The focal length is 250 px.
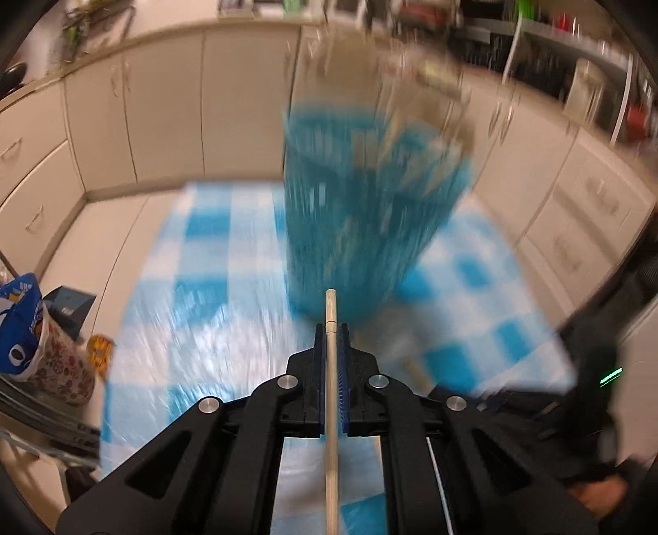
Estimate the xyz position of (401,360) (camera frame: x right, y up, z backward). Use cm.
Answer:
(6.8, -8.4, -21.5)

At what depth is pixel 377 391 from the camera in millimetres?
74

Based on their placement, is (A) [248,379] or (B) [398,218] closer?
(B) [398,218]

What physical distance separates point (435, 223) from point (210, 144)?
1.08m

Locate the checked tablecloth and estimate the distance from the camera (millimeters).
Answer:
(198, 329), 196 millimeters

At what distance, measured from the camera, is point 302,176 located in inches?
5.26

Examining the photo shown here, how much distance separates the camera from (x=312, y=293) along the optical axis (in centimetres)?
20.5

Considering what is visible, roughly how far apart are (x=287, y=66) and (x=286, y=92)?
4.48 inches

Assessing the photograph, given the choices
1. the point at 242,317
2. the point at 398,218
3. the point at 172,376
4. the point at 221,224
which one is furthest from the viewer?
the point at 221,224

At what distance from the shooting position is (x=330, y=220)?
0.468ft

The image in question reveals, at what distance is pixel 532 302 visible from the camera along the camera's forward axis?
0.30m

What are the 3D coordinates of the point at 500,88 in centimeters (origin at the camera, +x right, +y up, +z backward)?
(69.1, 71.9, -63.3)

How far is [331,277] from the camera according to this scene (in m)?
0.18

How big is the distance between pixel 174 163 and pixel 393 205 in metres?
1.17

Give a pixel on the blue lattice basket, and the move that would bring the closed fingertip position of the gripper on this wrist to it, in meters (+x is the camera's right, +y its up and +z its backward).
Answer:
[370, 214], offset (0.023, 0.063, 0.000)

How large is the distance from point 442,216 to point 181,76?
1076 millimetres

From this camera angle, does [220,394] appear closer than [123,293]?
Yes

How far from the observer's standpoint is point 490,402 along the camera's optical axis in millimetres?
148

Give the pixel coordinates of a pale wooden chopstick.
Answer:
(331, 305)

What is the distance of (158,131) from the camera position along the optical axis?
78.6 cm
